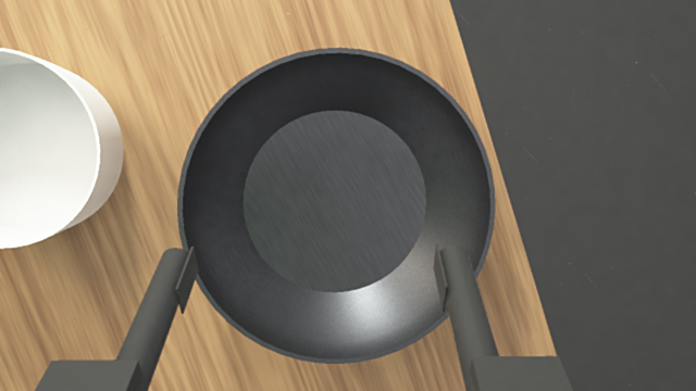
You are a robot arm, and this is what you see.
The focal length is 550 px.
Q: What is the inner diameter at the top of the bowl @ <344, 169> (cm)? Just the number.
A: 16.0
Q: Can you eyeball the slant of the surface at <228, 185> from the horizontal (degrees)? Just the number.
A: 48
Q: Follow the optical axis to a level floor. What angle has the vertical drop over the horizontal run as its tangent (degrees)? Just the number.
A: 83
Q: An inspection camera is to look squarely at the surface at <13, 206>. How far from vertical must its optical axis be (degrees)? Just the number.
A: 0
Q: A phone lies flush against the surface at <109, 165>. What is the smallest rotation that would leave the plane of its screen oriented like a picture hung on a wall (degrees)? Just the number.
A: 2
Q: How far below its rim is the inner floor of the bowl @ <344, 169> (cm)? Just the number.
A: 3.4
